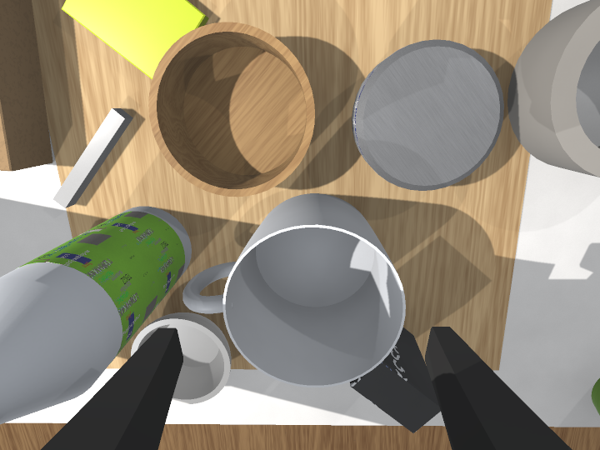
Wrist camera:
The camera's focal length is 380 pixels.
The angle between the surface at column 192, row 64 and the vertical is 3°.
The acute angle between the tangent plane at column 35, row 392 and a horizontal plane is 62°.
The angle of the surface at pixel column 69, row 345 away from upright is 28°.
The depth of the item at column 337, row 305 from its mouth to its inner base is 83 mm.
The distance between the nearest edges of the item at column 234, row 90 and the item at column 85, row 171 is 31 mm.
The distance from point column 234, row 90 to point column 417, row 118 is 118 mm.
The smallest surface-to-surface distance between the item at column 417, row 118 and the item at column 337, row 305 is 28 mm.
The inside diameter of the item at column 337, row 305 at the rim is 93 mm.
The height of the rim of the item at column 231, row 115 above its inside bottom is 41 mm.
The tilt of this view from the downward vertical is 17°.
